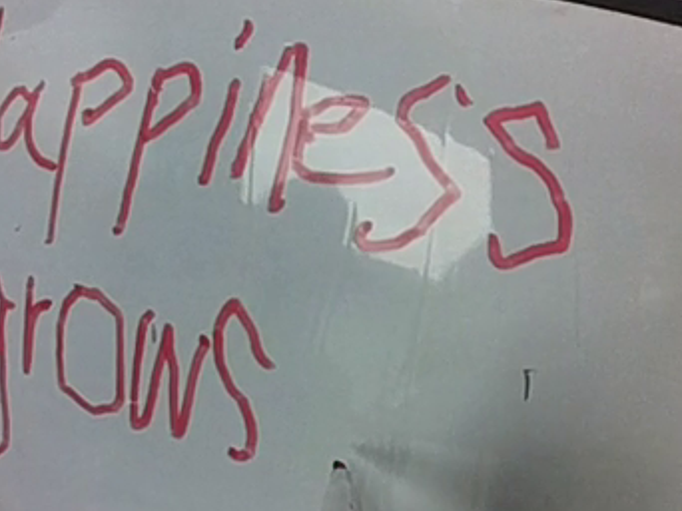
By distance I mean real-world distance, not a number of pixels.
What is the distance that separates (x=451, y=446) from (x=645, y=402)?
0.142ft

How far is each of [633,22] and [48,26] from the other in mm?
138

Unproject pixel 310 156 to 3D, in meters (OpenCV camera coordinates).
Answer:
(-0.007, -0.021, 0.146)

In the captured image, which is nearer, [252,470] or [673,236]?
[673,236]

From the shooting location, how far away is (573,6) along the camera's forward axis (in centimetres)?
12.7

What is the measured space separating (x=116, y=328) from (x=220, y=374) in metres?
0.030

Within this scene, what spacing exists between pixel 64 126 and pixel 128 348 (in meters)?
0.058

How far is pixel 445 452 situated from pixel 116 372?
84 millimetres

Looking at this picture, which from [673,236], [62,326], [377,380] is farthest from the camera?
[62,326]

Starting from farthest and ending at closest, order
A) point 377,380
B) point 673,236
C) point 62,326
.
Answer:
1. point 62,326
2. point 377,380
3. point 673,236

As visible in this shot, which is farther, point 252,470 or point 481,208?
point 252,470

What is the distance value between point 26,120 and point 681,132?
15.6cm

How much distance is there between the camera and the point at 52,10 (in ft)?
0.522

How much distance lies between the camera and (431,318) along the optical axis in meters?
0.143

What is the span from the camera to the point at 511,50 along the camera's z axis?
0.131 m

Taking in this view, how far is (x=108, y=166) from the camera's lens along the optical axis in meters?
0.160

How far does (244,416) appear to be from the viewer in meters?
0.159

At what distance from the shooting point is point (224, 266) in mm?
155

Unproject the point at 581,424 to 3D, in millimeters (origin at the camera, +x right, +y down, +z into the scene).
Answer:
(51, 36, 137)

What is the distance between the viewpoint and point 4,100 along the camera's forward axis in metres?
0.167

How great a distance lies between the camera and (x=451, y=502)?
0.148 m

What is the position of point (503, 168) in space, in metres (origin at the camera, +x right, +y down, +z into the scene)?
(0.033, -0.018, 0.135)
